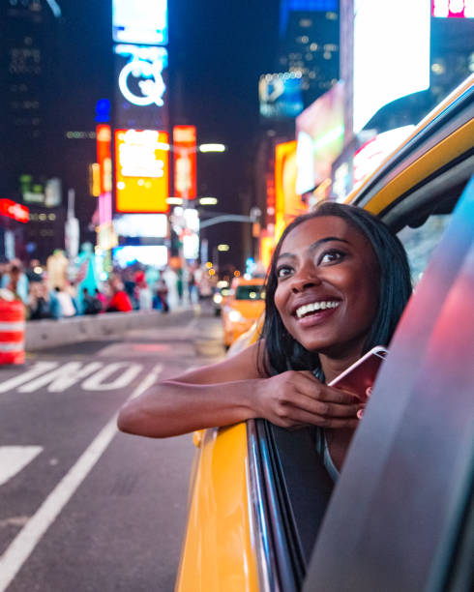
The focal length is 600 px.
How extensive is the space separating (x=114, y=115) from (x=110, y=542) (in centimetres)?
5600

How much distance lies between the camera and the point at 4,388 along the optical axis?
27.8 ft

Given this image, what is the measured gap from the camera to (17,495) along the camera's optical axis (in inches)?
166

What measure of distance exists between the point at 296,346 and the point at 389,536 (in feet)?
5.21

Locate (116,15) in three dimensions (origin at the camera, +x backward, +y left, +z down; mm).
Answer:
(-54688, 10899, -25344)

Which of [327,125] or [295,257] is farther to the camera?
[327,125]

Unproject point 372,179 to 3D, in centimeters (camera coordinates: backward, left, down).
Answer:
(-203, -46, -39)

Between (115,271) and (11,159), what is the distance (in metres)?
35.7

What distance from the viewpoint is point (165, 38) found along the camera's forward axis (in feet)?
180

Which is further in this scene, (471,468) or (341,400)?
(341,400)

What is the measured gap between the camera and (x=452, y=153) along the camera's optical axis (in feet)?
4.93

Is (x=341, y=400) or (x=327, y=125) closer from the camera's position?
(x=341, y=400)

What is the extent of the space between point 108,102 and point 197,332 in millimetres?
47469

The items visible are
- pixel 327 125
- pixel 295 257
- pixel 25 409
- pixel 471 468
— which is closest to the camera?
pixel 471 468

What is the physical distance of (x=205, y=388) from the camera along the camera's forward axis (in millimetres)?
1900

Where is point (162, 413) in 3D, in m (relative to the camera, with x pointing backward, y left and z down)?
(-1.94, 0.24, 0.38)

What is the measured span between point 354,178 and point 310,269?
764 inches

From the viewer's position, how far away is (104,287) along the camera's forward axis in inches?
1041

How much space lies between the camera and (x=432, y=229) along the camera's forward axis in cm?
352

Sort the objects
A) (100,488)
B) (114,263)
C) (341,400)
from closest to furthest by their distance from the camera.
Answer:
1. (341,400)
2. (100,488)
3. (114,263)

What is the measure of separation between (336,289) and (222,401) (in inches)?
19.0

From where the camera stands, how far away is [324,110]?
94.6ft

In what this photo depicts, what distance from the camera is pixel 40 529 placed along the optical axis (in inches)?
142
